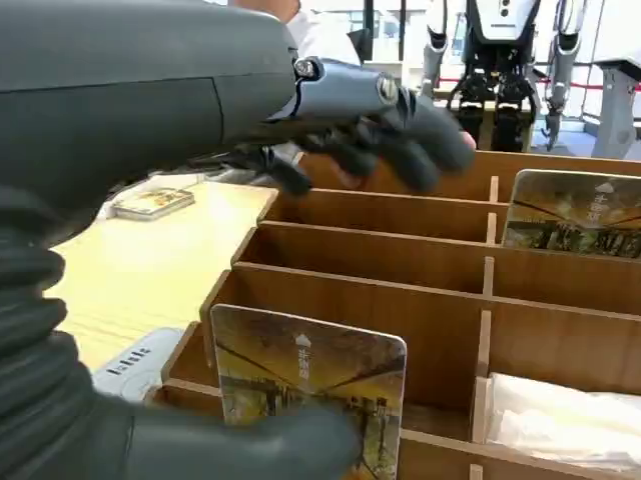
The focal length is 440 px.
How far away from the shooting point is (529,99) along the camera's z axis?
1.881 metres

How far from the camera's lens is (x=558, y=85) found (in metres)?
1.811

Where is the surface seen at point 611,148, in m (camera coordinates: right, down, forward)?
(1.970, -0.621, 2.812)

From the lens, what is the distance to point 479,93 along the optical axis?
75.08 inches

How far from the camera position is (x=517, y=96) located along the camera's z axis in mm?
1860

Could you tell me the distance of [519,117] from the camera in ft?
6.276

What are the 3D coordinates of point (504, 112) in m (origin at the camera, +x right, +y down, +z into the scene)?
(0.826, -0.573, 1.906)

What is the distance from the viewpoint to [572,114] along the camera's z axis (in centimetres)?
525.1

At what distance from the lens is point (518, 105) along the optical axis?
73.92 inches

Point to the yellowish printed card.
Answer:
[308, 380]

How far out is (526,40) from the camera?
178.8 cm
